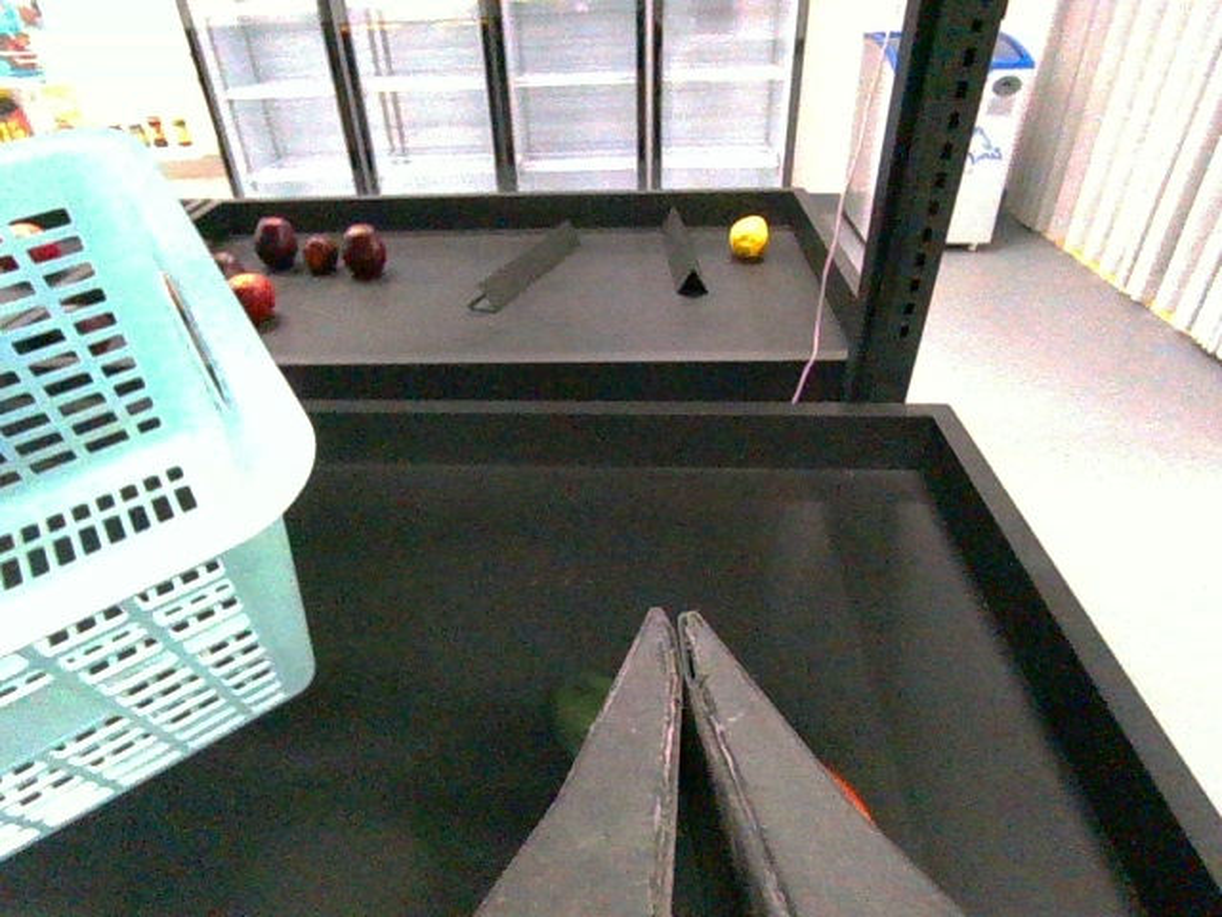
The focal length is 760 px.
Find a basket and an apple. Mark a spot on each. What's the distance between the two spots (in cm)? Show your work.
Basket: at (159, 438), depth ≈ 43.1 cm
Apple: at (363, 243), depth ≈ 127.8 cm
Difference in the image plane ≈ 39.5 cm
Depth difference = 127.8 - 43.1 = 84.7 cm
Distance = sqrt(difference in the image plane^2 + depth difference^2) = sqrt(39.5^2 + 84.7^2) = 93.5 cm
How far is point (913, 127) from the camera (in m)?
0.67
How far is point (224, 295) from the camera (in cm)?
26.9
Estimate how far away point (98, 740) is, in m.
0.28
